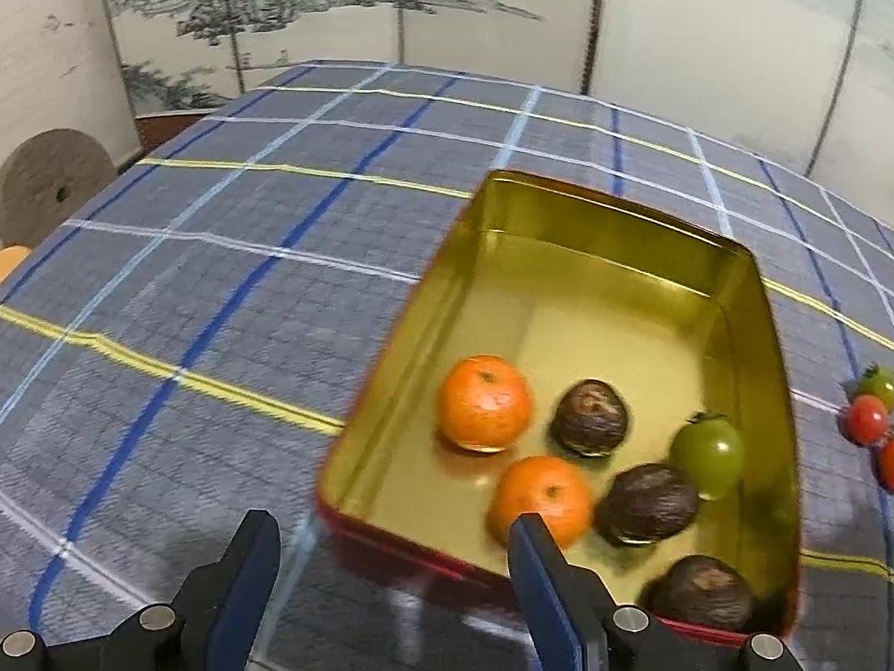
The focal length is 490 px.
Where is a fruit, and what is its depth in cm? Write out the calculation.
Pixel: (485, 397)
Edges: (484, 356), (484, 452)
Apparent size = 452 − 356 = 96 px
Real size ≈ 4.0 cm
Depth = focal length × real size / apparent size = 490 × 4.0 / 96 = 20.4 cm
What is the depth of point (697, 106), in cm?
68.5
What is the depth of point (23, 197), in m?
1.078
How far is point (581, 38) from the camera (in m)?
0.691
